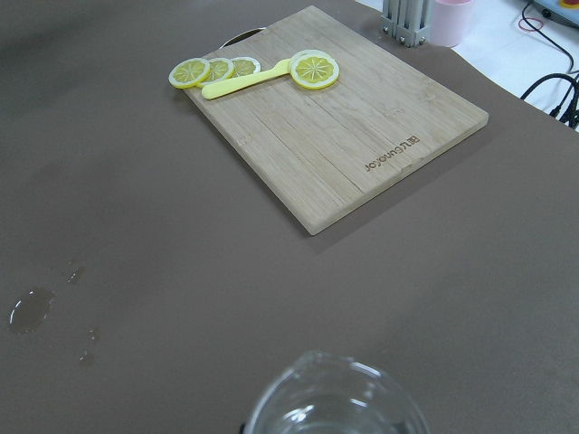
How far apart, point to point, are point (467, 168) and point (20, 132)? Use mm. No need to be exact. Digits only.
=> 560
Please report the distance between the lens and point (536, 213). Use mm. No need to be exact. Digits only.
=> 392
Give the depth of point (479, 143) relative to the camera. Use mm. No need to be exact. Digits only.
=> 451
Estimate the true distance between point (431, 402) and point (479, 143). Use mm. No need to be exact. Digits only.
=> 278
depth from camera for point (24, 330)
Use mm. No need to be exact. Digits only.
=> 380
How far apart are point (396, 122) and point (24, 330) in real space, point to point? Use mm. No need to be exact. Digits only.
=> 422
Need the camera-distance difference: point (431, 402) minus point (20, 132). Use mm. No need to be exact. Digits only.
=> -247
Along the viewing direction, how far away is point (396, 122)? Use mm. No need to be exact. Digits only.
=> 460
